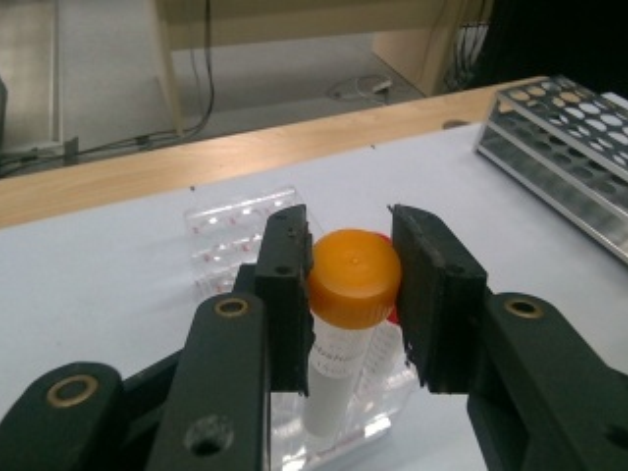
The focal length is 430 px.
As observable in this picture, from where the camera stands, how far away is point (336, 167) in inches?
17.26

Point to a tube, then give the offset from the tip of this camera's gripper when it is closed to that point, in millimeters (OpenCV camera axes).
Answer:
[352,279], offset (1, 8, -14)

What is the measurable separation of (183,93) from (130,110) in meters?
0.241

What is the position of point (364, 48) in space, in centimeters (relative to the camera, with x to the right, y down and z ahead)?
(28.1, -105.5, 239.7)

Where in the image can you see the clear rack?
[228, 220]

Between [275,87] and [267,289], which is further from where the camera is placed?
[275,87]

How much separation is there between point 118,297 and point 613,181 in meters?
0.415

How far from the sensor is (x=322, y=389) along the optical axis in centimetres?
13.4

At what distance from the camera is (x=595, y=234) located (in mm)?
376

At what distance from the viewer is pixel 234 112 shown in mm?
1806

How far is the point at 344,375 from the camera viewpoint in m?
0.126

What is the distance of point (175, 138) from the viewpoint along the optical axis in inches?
64.94

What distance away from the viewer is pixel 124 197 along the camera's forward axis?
0.415m

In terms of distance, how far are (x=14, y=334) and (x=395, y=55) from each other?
217.7cm

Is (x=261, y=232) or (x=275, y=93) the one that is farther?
(x=275, y=93)

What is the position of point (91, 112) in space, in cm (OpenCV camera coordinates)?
(-92.2, -50.8, 173.8)

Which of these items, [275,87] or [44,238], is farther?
[275,87]

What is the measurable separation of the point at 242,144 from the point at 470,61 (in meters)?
1.672

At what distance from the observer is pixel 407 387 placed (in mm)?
210
